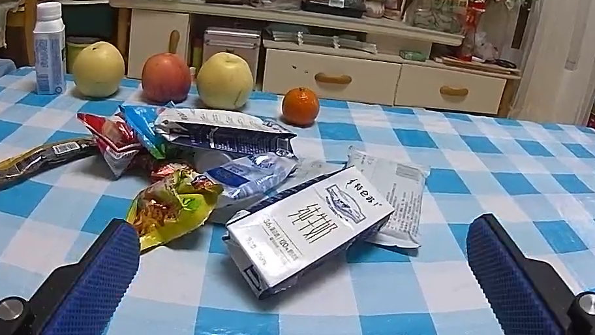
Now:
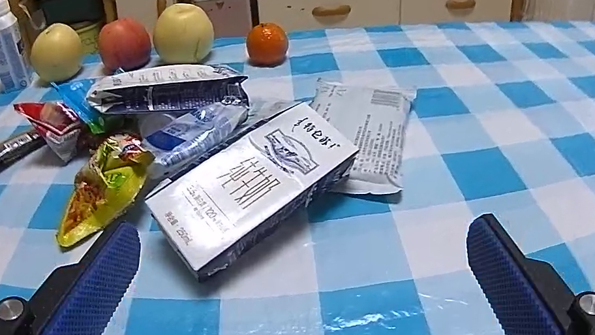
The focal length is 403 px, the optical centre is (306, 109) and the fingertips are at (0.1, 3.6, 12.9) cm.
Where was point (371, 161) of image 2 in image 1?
[397, 221]
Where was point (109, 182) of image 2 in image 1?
[184, 204]
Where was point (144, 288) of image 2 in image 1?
[209, 299]
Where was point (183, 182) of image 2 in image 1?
[261, 215]
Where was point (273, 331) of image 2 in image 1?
out of view
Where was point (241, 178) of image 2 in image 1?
[308, 219]
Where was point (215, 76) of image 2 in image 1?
[269, 129]
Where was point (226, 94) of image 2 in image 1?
[278, 146]
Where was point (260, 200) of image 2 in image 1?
[322, 239]
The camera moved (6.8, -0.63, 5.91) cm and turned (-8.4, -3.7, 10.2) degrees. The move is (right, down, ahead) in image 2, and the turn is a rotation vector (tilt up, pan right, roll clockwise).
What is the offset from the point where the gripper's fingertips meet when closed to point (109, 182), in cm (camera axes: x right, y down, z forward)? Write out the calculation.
In image 1: (184, 204)
Lens distortion: too large to triangulate
Estimated depth ≈ 25.0 cm
Right of the camera ≈ -13.6 cm
Down from the camera ≈ 5.0 cm
From the fingertips = (right, down, depth) − fingertips = (-13.6, 5.0, 25.0) − (0.1, 3.6, 12.9) = (-13.7, 1.4, 12.1) cm
Between the fingers? no
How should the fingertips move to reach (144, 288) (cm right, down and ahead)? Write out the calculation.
In image 1: (209, 299)
Lens distortion: too large to triangulate
Estimated depth ≈ 21.0 cm
Right of the camera ≈ -9.7 cm
Down from the camera ≈ 10.7 cm
From the fingertips = (right, down, depth) − fingertips = (-9.7, 10.7, 21.0) − (0.1, 3.6, 12.9) = (-9.8, 7.1, 8.1) cm
Between the fingers? no
